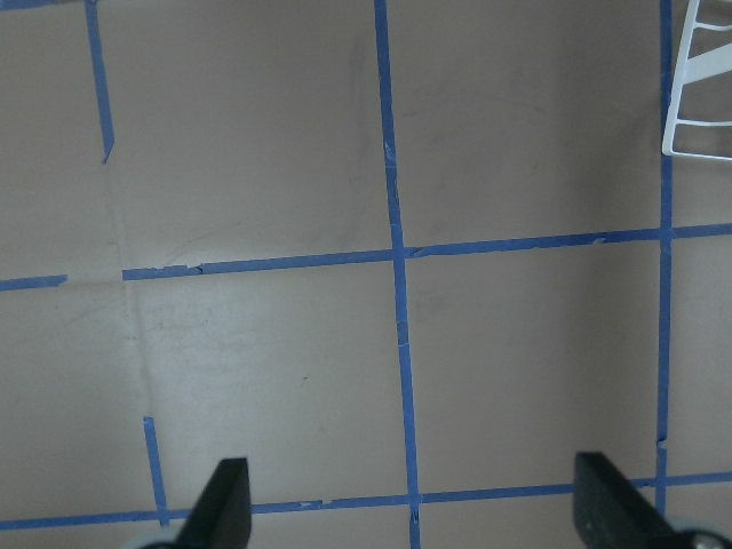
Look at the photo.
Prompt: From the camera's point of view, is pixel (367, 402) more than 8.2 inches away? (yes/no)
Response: Yes

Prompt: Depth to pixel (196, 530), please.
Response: Roughly 4.4 inches.

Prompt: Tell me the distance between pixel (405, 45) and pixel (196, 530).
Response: Roughly 16.7 inches.

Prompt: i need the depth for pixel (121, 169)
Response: Maybe 18.4 inches.

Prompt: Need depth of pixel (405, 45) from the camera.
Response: About 17.6 inches from the camera.

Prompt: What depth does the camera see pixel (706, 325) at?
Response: Maybe 19.0 inches.

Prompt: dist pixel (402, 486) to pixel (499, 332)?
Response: About 7.0 inches.

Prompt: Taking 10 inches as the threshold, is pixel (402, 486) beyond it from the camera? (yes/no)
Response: Yes

